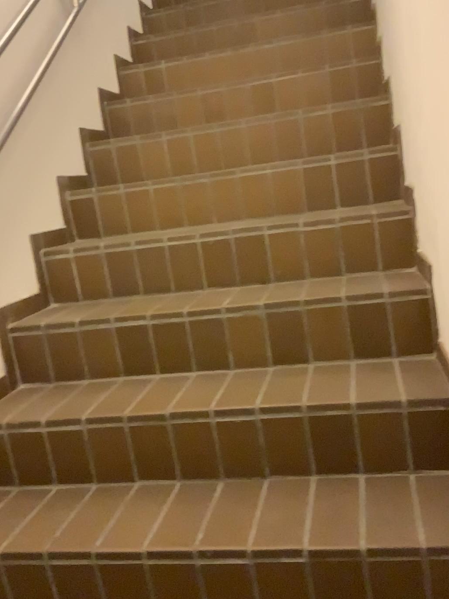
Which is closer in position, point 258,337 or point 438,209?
point 438,209

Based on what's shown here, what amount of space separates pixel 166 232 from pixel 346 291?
2.11 ft

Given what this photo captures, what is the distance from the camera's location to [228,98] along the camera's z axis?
283cm

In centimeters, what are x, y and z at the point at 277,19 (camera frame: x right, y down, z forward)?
(26, -137, 337)

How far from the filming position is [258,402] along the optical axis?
1646 mm

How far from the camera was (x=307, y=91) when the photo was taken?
2762mm

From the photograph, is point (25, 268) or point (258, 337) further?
point (25, 268)

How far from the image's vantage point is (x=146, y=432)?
1.70 metres

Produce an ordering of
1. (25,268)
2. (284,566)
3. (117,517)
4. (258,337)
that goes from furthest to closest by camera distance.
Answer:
(25,268) > (258,337) > (117,517) > (284,566)

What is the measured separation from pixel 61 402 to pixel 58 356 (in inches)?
8.4

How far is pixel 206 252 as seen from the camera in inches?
85.0

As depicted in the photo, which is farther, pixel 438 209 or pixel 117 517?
pixel 117 517

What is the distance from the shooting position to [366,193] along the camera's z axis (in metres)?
2.23

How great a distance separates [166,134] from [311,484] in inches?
64.6

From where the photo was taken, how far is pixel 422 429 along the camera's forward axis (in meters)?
1.58

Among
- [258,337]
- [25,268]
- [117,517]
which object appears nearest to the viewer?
[117,517]

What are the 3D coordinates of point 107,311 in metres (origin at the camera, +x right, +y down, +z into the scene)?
(-0.34, 0.03, 2.03)

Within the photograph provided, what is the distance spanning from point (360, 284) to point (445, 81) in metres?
0.81

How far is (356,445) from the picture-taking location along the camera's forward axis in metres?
1.62

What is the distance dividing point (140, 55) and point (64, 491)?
2329 millimetres

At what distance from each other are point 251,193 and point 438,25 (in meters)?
1.28

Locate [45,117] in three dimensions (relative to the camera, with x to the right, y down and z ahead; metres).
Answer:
(-0.62, -0.63, 2.38)

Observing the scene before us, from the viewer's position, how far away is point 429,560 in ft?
4.35
